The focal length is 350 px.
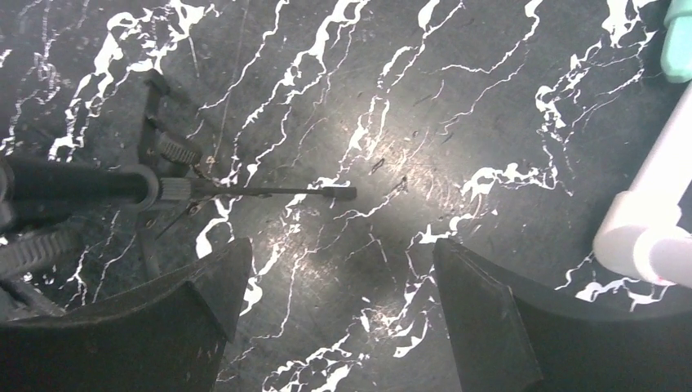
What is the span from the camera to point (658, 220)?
0.671 feet

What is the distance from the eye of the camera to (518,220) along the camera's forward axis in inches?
9.64

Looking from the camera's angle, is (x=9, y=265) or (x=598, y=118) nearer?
(x=9, y=265)

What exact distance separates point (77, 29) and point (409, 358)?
1.140 feet

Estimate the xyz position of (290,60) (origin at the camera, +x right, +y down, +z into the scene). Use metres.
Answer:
(-0.040, -0.101, 0.254)

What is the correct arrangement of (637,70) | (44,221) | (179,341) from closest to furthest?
(179,341)
(44,221)
(637,70)

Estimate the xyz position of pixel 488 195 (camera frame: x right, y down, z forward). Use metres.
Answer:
(0.099, -0.003, 0.246)

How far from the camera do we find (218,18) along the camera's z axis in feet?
0.845

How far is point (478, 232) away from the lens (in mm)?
247

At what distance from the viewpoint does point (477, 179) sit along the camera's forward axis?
9.70 inches

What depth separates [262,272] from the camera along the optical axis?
0.258 meters

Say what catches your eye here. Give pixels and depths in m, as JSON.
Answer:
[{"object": "fallen black tripod", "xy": [147, 188], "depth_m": 0.164}]

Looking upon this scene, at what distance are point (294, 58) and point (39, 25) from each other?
20.0 cm

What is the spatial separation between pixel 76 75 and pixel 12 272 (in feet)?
0.754

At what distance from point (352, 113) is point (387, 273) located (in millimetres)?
116

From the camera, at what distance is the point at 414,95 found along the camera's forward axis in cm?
24.9

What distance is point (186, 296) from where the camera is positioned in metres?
0.089

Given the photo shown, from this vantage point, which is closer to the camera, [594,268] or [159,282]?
[159,282]
